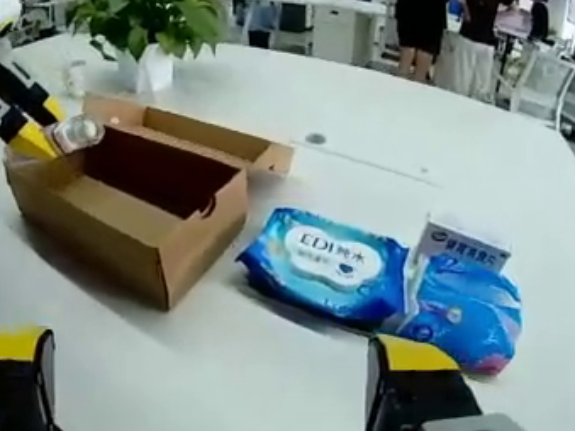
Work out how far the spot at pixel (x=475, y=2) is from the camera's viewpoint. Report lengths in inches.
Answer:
Around 83.3 in.
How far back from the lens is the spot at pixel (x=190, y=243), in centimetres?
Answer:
Around 33.3 cm.
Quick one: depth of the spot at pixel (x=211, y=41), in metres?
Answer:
Around 0.741 m.
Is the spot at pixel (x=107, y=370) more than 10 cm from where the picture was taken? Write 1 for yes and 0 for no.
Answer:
1
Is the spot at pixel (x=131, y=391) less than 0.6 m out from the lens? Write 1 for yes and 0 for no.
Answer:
1
